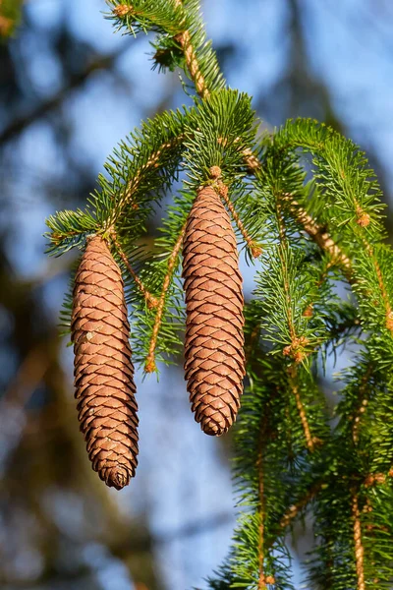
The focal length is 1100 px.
[request] What's the distance from my viewpoint to the brown twig at 162,304? In centimetres, please. Leave out the unit.
[reply] 59.9
[request] Tell me the distance from the camera to the hanging pine cone at 104,366. In centimetres, please. Leave out the unit.
[reply] 54.7
[request] Find the depth of point 356,406. In centimetres, please. Leave out the unit.
[reply] 64.2
